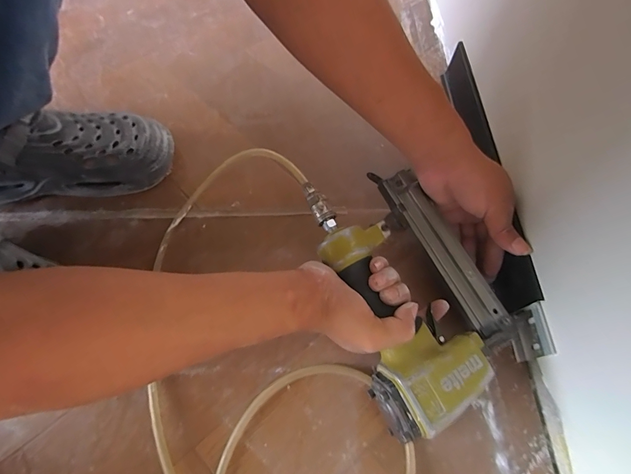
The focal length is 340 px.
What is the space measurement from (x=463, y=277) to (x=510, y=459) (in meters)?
0.174

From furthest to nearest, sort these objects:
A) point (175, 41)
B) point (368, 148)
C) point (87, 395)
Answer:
point (175, 41), point (368, 148), point (87, 395)

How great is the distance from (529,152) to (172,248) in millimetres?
449

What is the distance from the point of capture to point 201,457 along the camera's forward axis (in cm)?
33.5

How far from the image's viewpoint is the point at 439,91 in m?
0.322

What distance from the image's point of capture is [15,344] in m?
0.183

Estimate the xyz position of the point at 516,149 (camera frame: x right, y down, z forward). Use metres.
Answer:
(0.247, -0.108, 0.424)

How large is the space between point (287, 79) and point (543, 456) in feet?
1.923

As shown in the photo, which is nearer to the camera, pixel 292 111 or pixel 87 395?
pixel 87 395

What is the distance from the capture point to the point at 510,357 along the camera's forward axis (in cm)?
36.7

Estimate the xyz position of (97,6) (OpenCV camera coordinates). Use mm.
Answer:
(-425, -450, 673)

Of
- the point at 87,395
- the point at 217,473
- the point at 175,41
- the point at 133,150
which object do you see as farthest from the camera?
the point at 175,41

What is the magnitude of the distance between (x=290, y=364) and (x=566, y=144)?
14.58 inches

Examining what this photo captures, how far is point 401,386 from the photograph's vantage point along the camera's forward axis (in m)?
0.296

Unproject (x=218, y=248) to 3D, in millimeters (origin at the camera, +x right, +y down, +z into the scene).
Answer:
(-125, 15, 443)

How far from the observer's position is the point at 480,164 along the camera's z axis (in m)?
0.337

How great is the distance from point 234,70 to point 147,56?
16.8cm

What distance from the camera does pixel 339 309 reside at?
0.306 m

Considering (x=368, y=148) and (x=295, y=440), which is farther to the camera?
(x=368, y=148)

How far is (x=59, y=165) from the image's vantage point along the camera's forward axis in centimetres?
42.2

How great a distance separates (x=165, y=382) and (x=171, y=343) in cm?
16.6

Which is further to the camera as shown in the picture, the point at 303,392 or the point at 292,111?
the point at 292,111

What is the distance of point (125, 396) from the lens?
35.9cm
